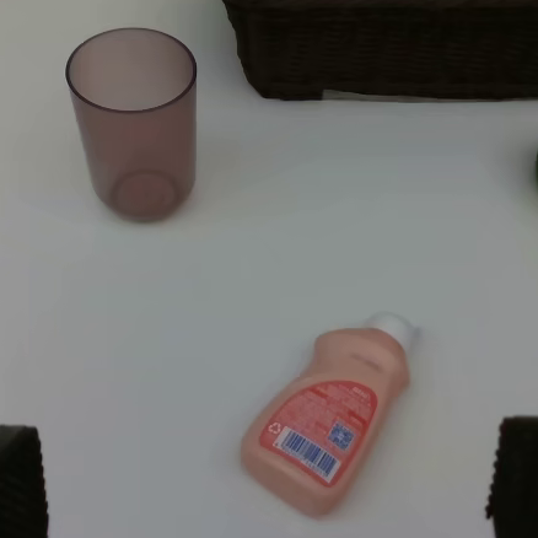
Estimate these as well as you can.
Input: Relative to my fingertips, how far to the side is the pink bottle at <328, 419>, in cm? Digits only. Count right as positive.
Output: +3.7
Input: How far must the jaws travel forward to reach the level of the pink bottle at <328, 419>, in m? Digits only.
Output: 0.201
